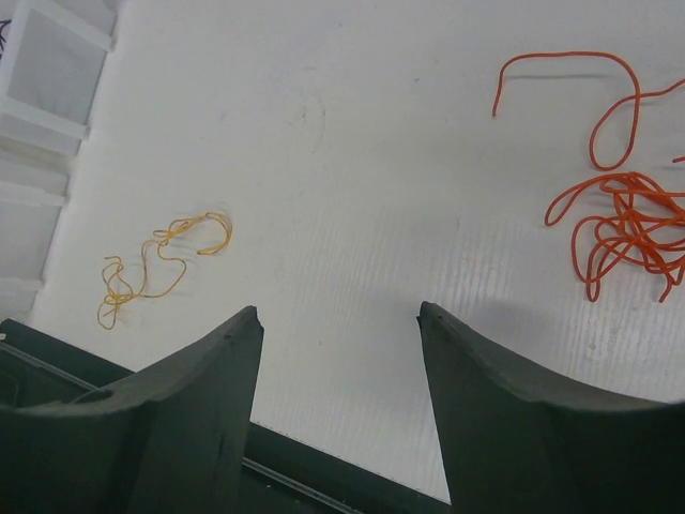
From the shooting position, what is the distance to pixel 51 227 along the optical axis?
0.416 meters

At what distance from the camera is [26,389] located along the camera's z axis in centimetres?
41.5

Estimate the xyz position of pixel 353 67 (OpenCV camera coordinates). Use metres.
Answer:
(0.007, -0.139, 0.296)

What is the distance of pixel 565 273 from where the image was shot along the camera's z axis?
0.233m

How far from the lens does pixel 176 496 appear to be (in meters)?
0.074

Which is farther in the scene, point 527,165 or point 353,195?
point 353,195

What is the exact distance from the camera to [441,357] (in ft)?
0.390

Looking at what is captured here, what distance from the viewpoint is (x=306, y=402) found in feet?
0.960

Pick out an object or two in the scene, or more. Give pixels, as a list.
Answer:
- yellow wire curl (161,258)

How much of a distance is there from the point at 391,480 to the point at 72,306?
33.9 cm

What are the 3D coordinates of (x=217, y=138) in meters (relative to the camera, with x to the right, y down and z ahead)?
(-0.104, -0.102, 0.343)

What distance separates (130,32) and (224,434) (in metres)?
0.434

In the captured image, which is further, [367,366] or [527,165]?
[367,366]

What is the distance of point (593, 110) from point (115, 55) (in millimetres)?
419

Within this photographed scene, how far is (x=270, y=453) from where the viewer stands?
303 millimetres

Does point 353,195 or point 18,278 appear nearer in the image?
point 353,195

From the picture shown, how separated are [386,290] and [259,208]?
120 mm

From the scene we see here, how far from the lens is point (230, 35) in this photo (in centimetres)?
34.6
